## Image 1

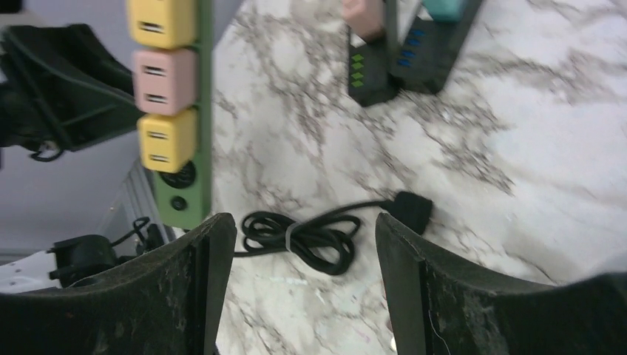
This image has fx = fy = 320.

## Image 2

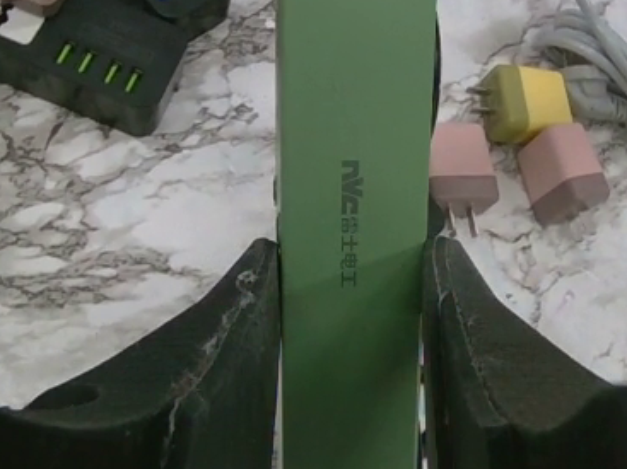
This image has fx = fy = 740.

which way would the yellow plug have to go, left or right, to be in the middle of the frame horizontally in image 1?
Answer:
right
